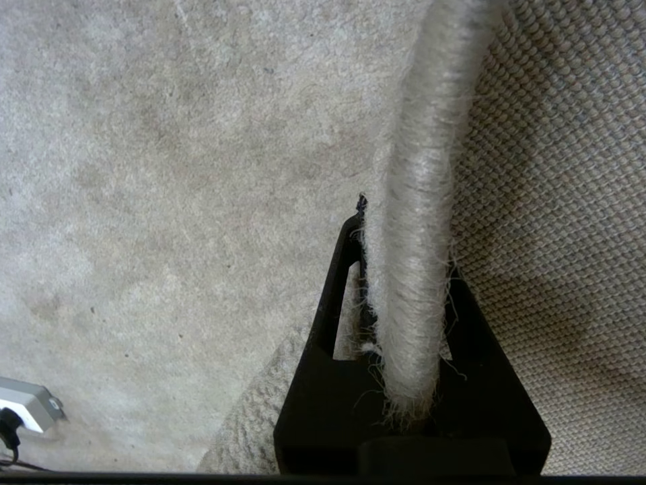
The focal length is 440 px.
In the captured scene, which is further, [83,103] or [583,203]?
[83,103]

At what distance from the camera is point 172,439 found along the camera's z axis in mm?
512

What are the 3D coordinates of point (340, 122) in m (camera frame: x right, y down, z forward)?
(0.011, -0.066, 0.243)

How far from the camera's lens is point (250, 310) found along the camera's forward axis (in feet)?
1.140

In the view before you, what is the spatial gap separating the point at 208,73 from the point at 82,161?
0.137m

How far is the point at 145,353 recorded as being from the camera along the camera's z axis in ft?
1.427

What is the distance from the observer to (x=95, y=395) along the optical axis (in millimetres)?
522

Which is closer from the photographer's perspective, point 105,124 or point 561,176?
point 561,176

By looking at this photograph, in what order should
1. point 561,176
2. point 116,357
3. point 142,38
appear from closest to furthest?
point 561,176
point 142,38
point 116,357

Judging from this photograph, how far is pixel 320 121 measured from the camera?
0.247 meters

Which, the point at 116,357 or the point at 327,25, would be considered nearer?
the point at 327,25

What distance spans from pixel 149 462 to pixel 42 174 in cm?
39.8

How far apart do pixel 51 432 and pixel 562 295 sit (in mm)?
701

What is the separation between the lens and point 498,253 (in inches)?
6.79

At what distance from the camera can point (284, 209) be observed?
0.286m

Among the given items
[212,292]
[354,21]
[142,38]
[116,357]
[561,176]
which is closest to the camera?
[561,176]

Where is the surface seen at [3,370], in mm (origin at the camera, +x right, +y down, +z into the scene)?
(-401, 162, 575)

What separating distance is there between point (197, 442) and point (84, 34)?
1.347 feet

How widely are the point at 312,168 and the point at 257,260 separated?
0.088 m

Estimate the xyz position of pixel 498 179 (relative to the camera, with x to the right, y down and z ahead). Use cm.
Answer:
(6.7, -2.4, 16.3)

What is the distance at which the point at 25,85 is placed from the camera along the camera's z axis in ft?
1.031

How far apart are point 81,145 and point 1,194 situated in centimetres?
11.9

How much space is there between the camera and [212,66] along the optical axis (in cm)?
25.5
